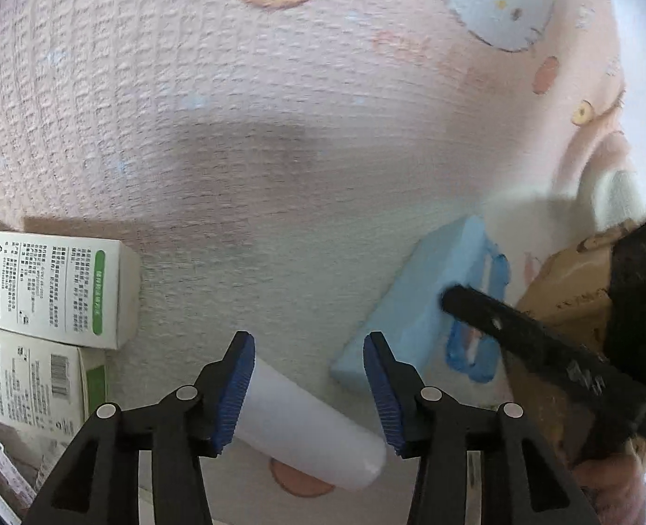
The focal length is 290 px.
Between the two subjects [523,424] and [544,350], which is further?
[544,350]

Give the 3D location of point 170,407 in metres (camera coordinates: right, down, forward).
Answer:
(-0.044, 0.042, 0.067)

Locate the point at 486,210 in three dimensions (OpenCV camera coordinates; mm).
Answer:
(200, -63, 305)

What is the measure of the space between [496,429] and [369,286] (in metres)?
0.149

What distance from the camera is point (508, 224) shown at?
32.7 centimetres

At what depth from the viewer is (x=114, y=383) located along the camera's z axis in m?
0.118

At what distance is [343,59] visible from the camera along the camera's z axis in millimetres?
147

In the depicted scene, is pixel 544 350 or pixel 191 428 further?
pixel 544 350

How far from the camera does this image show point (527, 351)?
125mm

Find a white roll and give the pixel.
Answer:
(314, 425)

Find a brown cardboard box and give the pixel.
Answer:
(566, 282)

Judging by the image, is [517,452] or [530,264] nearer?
[517,452]

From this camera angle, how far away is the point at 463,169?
0.919 ft

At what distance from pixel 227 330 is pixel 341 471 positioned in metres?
0.112

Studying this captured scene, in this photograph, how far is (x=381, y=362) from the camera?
0.095m

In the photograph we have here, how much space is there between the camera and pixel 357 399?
18.2cm

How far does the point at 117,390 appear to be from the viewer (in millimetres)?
117

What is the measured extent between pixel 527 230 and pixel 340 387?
37.2cm

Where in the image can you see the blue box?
(417, 309)

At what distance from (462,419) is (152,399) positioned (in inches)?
5.93
